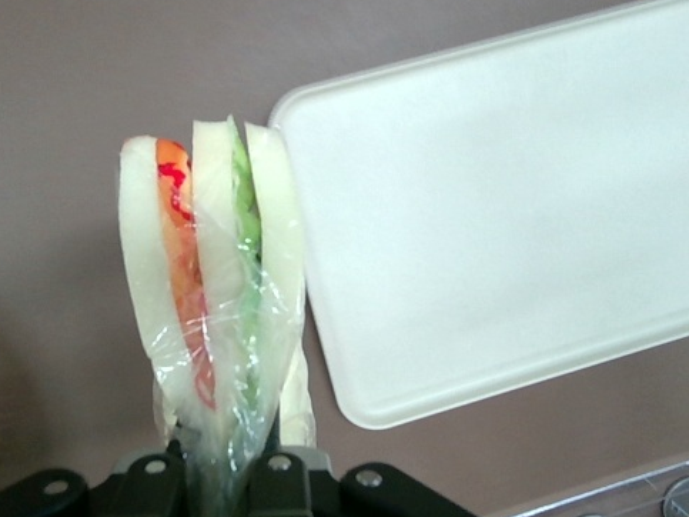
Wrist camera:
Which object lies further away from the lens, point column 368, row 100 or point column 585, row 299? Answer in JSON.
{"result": "point column 585, row 299"}
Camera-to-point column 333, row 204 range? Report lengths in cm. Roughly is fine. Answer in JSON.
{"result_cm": 41}
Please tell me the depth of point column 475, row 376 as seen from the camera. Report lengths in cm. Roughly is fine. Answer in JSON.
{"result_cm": 46}
